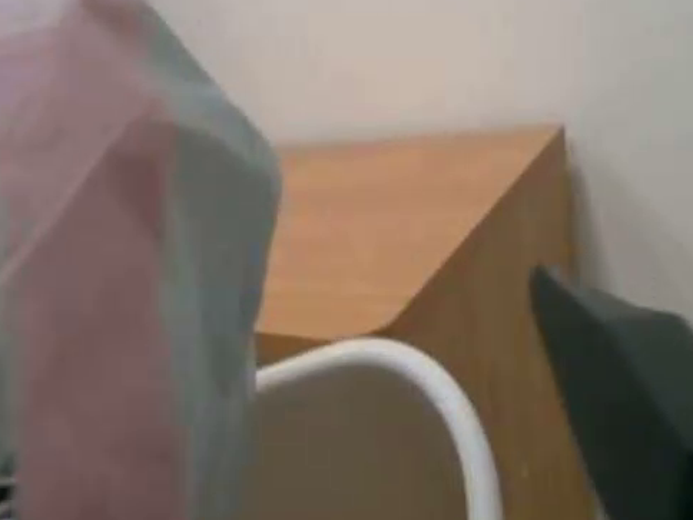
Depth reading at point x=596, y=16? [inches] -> 22.3 inches
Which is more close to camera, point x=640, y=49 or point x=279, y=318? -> point x=279, y=318
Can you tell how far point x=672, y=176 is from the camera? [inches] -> 22.5 inches
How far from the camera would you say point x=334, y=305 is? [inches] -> 14.4 inches
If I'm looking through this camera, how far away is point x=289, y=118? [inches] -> 29.2 inches
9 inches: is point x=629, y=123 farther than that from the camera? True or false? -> true
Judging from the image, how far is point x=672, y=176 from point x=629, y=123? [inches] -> 1.8 inches
